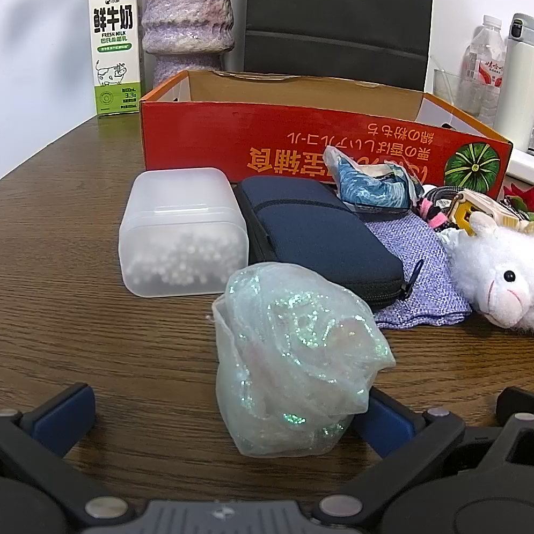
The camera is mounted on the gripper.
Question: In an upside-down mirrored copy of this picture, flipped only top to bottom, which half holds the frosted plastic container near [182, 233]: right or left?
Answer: Left.

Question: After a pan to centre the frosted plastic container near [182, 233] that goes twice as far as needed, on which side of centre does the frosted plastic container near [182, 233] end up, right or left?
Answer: Right.

